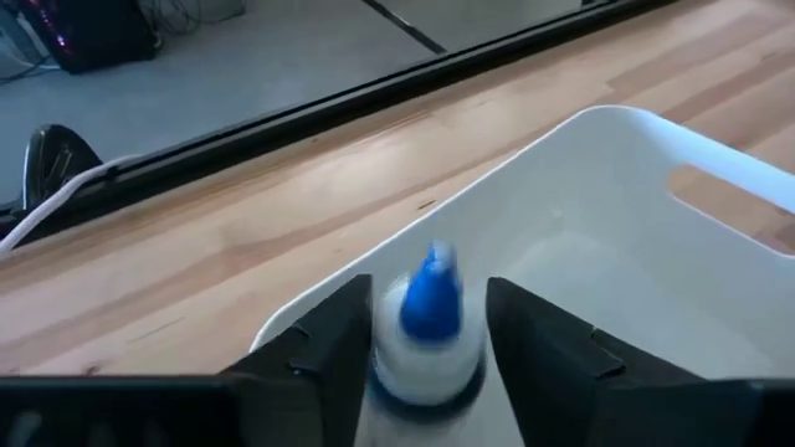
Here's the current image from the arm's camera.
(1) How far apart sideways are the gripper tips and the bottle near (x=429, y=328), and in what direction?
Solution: 4 mm left.
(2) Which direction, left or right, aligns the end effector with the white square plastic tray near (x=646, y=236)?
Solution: Right.
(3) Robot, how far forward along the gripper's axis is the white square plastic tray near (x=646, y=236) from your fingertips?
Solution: 93 mm.
